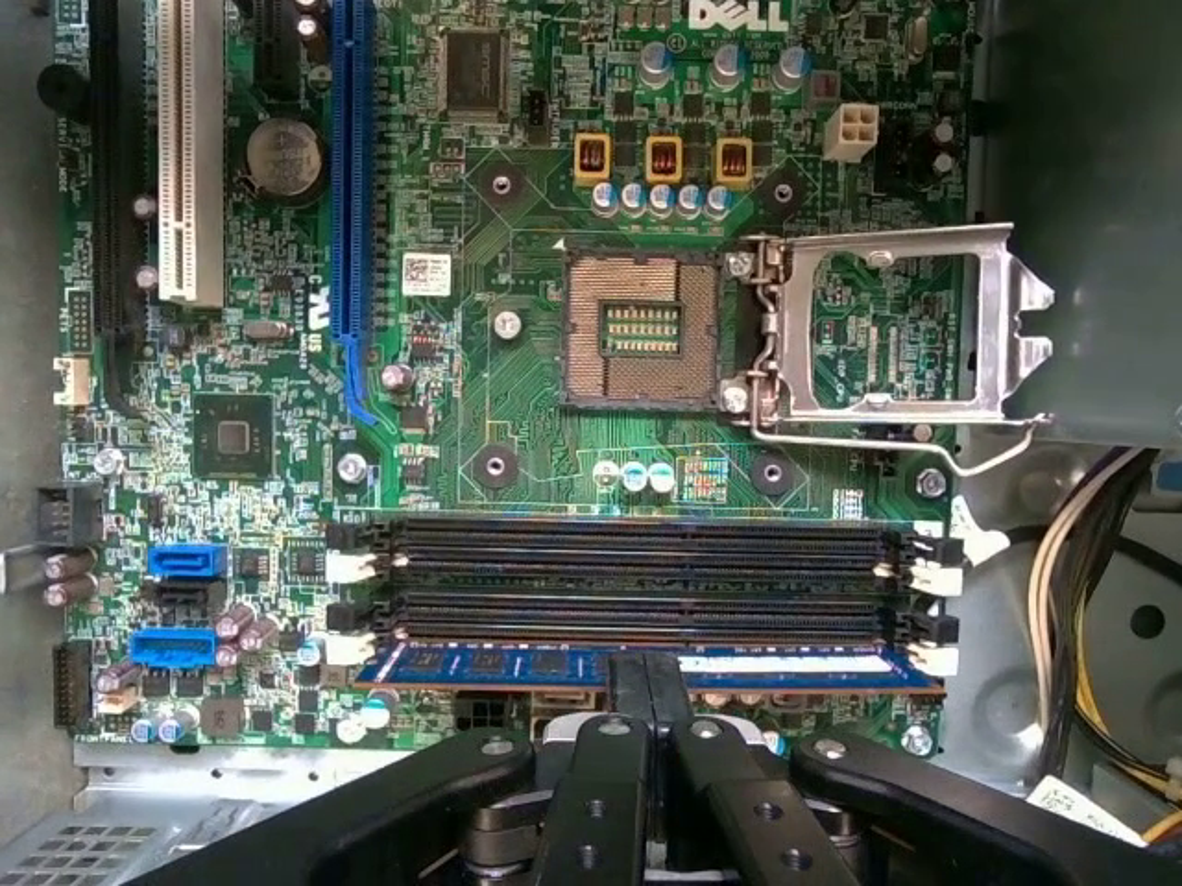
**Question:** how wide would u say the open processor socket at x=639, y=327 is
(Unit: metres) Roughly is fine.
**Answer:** about 0.04 m

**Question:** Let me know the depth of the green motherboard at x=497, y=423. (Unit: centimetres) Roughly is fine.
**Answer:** about 20 cm

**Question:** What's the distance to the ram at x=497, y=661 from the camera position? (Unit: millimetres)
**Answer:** about 184 mm

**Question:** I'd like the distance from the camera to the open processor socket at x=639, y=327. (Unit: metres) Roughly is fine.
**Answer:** about 0.20 m

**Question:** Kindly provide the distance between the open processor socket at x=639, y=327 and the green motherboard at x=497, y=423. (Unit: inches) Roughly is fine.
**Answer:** about 2 in

